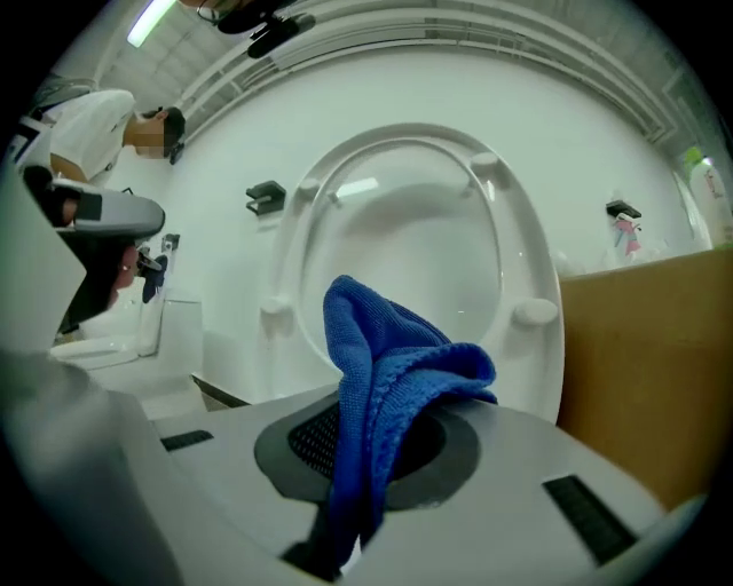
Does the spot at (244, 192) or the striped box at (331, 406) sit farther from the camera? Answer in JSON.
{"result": null}
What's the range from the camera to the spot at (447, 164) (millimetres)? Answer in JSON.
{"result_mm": 259}
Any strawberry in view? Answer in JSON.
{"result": false}
